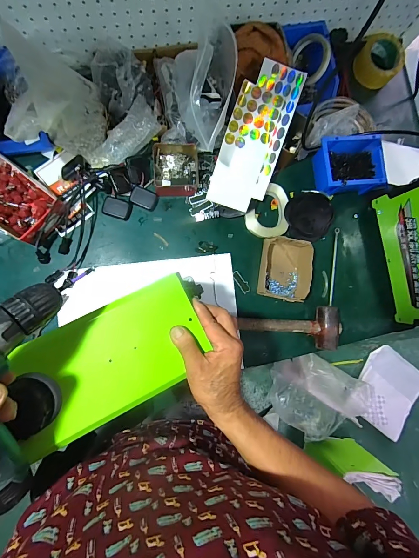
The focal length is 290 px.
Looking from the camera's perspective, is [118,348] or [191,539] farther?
[118,348]

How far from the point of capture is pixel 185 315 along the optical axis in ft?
1.30

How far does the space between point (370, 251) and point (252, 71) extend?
1.616 feet

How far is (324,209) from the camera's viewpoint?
677 millimetres

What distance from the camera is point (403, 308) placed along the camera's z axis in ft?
2.18

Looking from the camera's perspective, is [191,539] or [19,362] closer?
[191,539]

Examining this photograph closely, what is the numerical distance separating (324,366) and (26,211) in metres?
1.17

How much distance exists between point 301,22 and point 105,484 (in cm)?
91.8

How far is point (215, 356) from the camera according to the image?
1.227 ft

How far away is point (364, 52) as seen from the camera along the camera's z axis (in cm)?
70.1

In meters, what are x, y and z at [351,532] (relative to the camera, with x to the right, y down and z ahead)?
(0.142, 0.254, 0.288)

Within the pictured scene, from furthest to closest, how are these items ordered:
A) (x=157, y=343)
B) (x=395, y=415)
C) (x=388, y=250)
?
1. (x=395, y=415)
2. (x=388, y=250)
3. (x=157, y=343)

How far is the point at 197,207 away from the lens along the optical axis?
673 mm

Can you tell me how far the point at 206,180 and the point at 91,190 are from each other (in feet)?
0.87

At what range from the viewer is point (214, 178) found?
2.170 feet

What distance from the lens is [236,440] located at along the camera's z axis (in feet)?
1.16

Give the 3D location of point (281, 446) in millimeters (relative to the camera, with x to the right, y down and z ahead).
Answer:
(87, 204, 350)

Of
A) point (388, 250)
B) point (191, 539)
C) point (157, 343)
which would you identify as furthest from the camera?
point (388, 250)

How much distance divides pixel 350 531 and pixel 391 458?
1545mm

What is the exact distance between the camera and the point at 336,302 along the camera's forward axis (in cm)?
69.6

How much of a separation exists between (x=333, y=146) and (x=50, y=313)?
661 millimetres

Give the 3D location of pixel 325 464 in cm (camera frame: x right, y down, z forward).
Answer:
(51.0, 81.8, 127.1)

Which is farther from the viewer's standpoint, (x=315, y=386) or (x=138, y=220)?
(x=315, y=386)
